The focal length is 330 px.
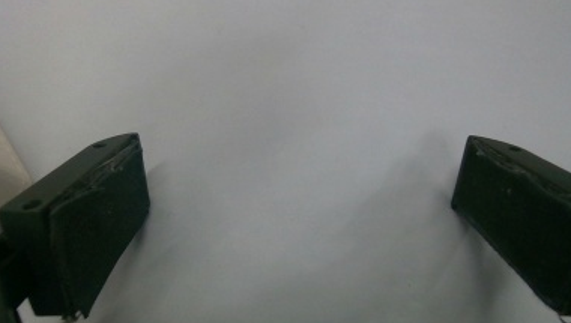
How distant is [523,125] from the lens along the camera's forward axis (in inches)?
4.53

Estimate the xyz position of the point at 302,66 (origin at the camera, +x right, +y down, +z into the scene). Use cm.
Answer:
(0.6, -3.5, 12.0)

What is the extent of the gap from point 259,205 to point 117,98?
63mm

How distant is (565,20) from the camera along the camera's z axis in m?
0.135

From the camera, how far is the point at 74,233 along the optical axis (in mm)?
60

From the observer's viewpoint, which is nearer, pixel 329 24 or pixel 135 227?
pixel 135 227

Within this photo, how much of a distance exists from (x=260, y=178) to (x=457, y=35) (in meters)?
0.098

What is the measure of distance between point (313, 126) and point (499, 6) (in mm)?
99

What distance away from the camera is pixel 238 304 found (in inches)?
3.52

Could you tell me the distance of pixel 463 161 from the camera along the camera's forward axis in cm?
8.5

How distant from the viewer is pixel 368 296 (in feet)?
0.300

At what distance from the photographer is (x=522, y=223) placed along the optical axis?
0.068 metres

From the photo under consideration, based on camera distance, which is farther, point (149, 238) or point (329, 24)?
point (329, 24)

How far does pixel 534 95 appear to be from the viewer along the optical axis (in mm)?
120

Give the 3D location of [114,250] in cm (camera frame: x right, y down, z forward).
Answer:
(-3.9, 2.0, 7.4)

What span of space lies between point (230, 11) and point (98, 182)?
9.2 cm

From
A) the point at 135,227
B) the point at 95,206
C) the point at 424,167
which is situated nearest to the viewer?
the point at 95,206

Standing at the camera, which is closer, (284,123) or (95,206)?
(95,206)

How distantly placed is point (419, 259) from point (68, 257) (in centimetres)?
8.8

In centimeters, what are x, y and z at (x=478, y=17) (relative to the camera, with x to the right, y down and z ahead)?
(7.9, -5.9, 13.3)

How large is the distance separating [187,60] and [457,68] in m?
0.101

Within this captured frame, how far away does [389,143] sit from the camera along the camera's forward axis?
11.0 centimetres

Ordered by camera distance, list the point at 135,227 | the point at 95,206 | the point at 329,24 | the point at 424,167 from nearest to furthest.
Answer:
1. the point at 95,206
2. the point at 135,227
3. the point at 424,167
4. the point at 329,24
